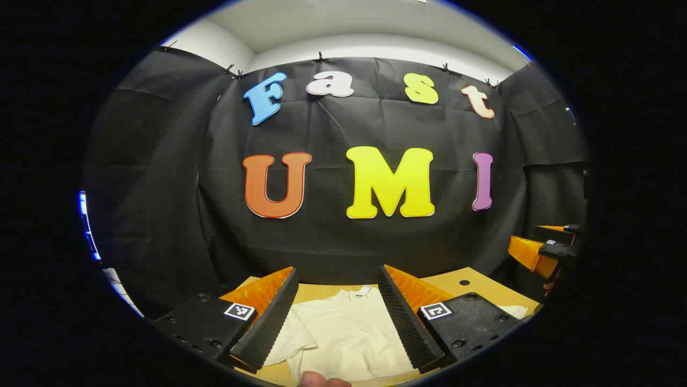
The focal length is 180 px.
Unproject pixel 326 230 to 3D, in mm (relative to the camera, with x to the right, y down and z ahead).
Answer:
(-62, 145, 626)

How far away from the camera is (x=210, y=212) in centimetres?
60.3

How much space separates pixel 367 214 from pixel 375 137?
0.335 m

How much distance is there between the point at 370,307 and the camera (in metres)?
0.443

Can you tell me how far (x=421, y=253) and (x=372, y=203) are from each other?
313mm

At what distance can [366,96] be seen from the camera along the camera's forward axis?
63.9cm

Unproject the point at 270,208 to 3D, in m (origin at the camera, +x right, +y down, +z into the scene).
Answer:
(-0.285, 0.052, 0.631)

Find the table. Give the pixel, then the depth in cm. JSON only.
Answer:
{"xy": [472, 285], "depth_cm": 47.0}

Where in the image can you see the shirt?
[348, 334]

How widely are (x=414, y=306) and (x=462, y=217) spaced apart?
71.6 cm

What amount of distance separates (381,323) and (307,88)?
1.051 m

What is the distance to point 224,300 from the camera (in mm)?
62

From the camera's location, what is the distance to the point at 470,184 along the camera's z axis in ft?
1.996

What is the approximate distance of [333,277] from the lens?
62.8 cm

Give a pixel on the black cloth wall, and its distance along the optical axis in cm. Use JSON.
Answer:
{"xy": [375, 241], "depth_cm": 62.2}

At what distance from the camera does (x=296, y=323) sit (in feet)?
1.094

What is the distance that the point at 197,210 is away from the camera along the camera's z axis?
1.866ft
